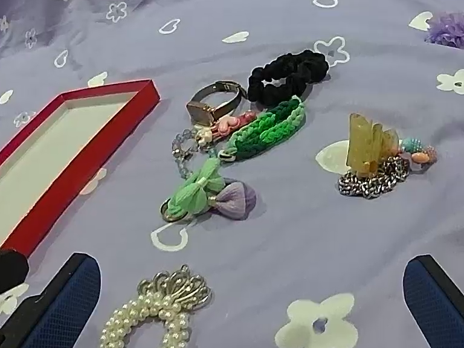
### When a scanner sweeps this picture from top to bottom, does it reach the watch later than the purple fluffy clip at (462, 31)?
yes

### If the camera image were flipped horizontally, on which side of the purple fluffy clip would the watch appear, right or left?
right

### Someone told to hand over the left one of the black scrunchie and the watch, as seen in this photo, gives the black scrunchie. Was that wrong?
yes

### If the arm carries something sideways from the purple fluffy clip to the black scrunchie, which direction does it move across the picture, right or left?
left

